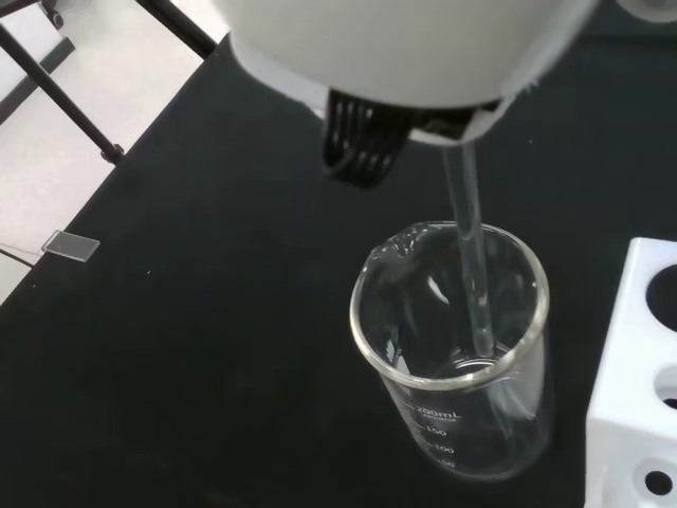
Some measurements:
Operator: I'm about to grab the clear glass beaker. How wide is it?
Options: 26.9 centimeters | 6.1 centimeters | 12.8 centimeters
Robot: 6.1 centimeters
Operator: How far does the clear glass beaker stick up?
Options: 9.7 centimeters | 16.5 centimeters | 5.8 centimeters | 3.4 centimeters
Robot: 9.7 centimeters
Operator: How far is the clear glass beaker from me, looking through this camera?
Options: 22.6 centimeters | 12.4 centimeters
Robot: 22.6 centimeters
